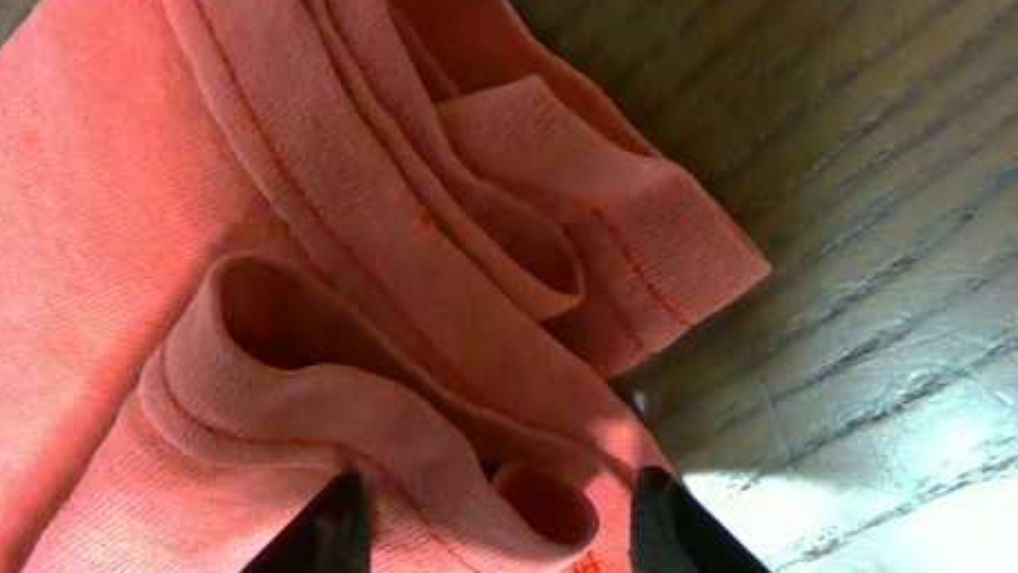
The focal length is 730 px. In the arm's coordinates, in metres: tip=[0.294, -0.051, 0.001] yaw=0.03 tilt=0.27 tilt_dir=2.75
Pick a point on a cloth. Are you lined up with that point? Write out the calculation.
Cloth: at (281, 101)
Going straight down, the gripper lands at: (493, 529)
Gap right in the picture ≈ -0.021 m
Gap up in the picture ≈ 0.056 m
Picture right, in the arm's axes = (cos(yaw), sin(yaw)) = (cos(0.03), sin(0.03)) = (1.000, 0.030)
Picture up, in the arm's axes = (-sin(yaw), cos(yaw)) = (-0.030, 1.000)
Move = gap right × picture right + gap up × picture up = -0.021 × (1.000, 0.030) + 0.056 × (-0.030, 1.000) = (-0.023, 0.055) m
New position = tip + move = (0.294, -0.051) + (-0.023, 0.055) = (0.271, 0.004) m
Distance to move = √((-0.023)² + 0.055²) = 0.060 m
Lined up (within 0.02 m)? 0.060 ≥ 0.02, so no
